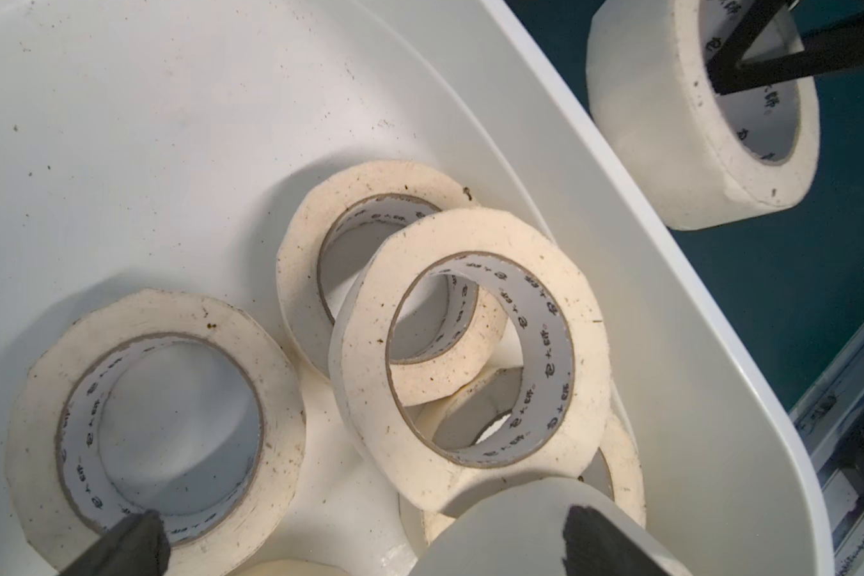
**Measure the sideways offset of the art tape at (556, 369) from the jaws.
A) right 0.08 m
B) left 0.08 m**
A

**Going 0.03 m along the direction the fingers point: short of the art tape at (556, 369) still?
A) Yes
B) No**
A

